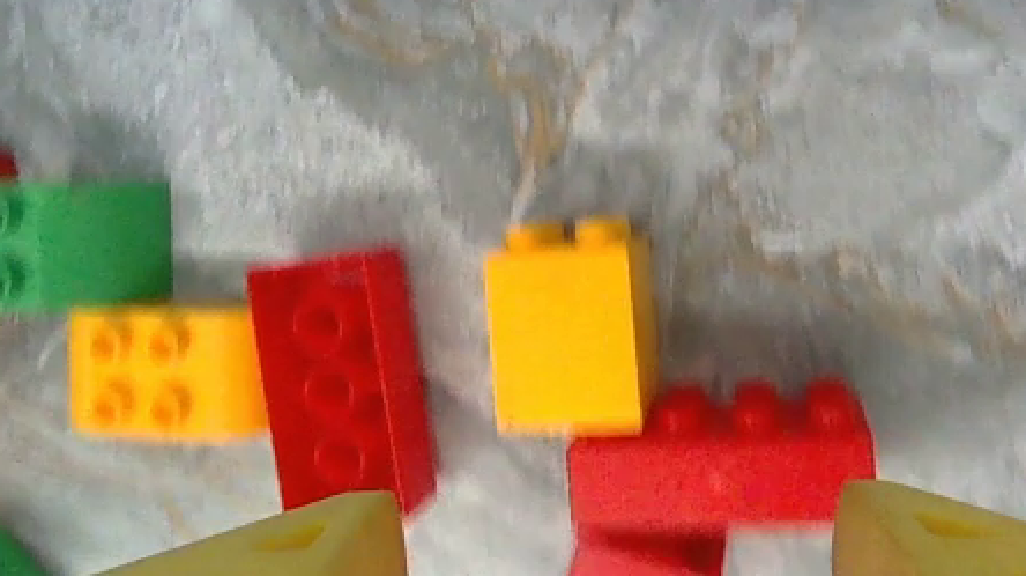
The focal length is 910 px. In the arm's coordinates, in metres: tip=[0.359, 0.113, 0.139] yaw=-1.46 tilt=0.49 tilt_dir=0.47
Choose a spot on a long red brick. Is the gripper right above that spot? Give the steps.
Long red brick: at (722, 454)
Going straight down, the gripper lands at: (714, 345)
Error right in the picture ~ 0.003 m
Error up in the picture ~ -0.017 m
Picture right, in the arm's axes = (cos(yaw), sin(yaw)) = (cos(-1.46), sin(-1.46)) = (0.111, -0.994)
Picture up, in the arm's axes = (-sin(yaw), cos(yaw)) = (0.994, 0.111)
Move = error right * picture right + error up * picture up = 0.003 * (0.111, -0.994) + (-0.017) * (0.994, 0.111) = (-0.017, -0.005) m
Goal = tip + move = (0.359, 0.113) + (-0.017, -0.005) = (0.342, 0.108) m
Length of the move = sqrt((-0.017)**2 + (-0.005)**2) = 0.018 m
Lined up (within 0.02 m)? 0.018 < 0.02, so yes
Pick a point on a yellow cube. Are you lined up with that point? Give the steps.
Yellow cube: at (571, 325)
Going straight down, the gripper lands at: (714, 345)
Error right in the picture ~ -0.027 m
Error up in the picture ~ 0.009 m
Picture right, in the arm's axes = (cos(yaw), sin(yaw)) = (cos(-1.46), sin(-1.46)) = (0.111, -0.994)
Picture up, in the arm's axes = (-sin(yaw), cos(yaw)) = (0.994, 0.111)
Move = error right * picture right + error up * picture up = -0.027 * (0.111, -0.994) + 0.009 * (0.994, 0.111) = (0.006, 0.028) m
Goal = tip + move = (0.359, 0.113) + (0.006, 0.028) = (0.365, 0.141) m
Length of the move = sqrt(0.006**2 + 0.028**2) = 0.029 m
Lined up (within 0.02 m)? 0.029 >= 0.02, so no
